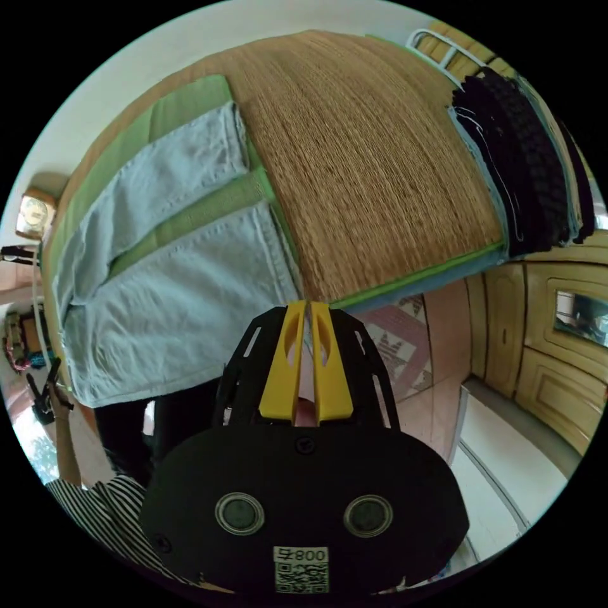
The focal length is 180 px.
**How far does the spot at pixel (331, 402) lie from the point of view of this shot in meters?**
0.063

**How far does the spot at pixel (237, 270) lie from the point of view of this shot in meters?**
0.252

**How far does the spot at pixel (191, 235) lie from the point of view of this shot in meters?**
0.247

